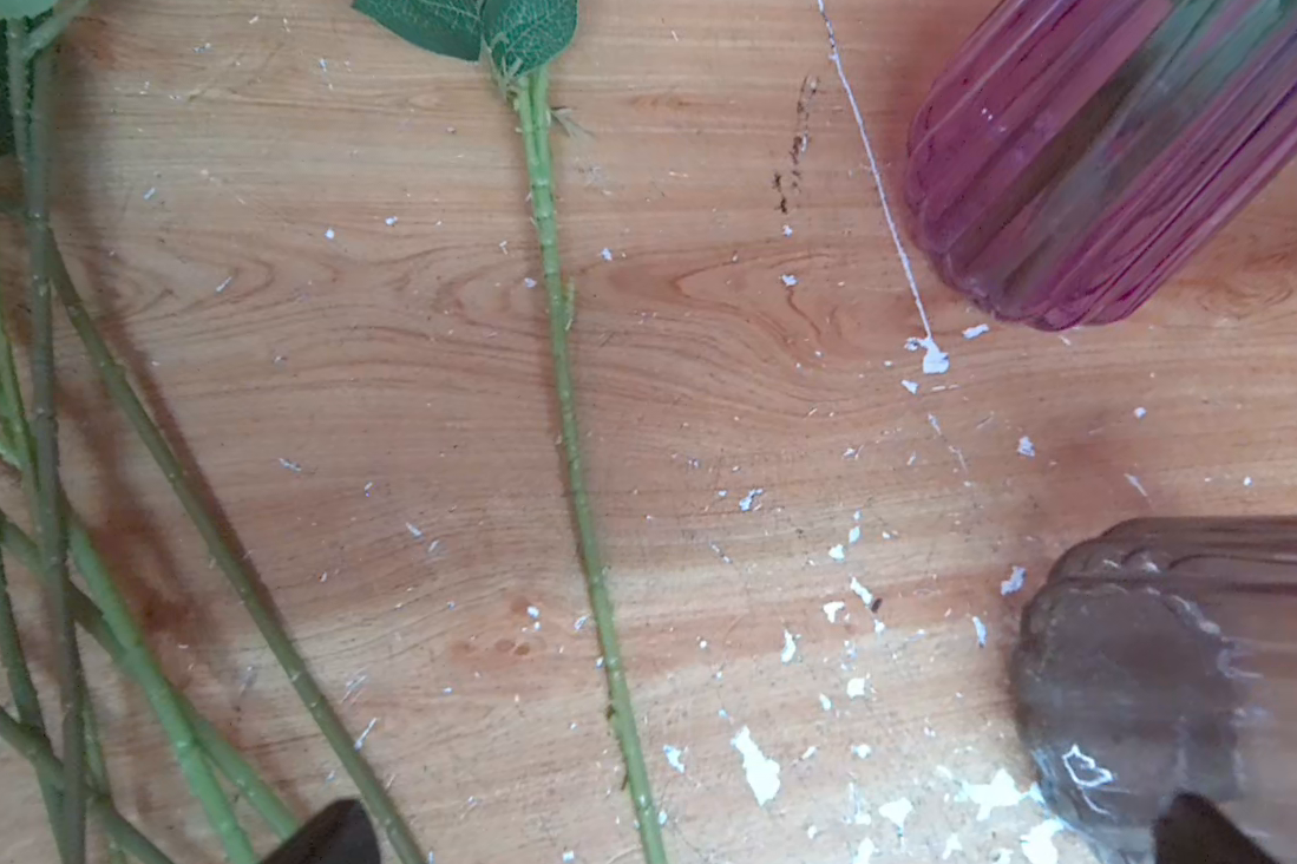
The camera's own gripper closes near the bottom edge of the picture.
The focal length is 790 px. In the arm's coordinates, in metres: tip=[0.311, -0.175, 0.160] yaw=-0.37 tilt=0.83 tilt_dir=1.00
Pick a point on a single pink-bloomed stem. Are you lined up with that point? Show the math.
Single pink-bloomed stem: at (580, 438)
Going straight down, the gripper lands at: (647, 749)
Offset right in the image ≈ -0.026 m
Offset up in the image ≈ 0.086 m
Image right, in the arm's axes = (cos(yaw), sin(yaw)) = (cos(-0.37), sin(-0.37)) = (0.932, -0.362)
Image up, in the arm's axes = (-sin(yaw), cos(yaw)) = (0.362, 0.932)
Move = offset right · image right + offset up · image up = -0.026 · (0.932, -0.362) + 0.086 · (0.362, 0.932) = (0.007, 0.090) m
New position = tip + move = (0.311, -0.175) + (0.007, 0.090) = (0.318, -0.085) m
Distance to move = √(0.007² + 0.090²) = 0.090 m
Lined up (within 0.02 m)? 0.090 ≥ 0.02, so no
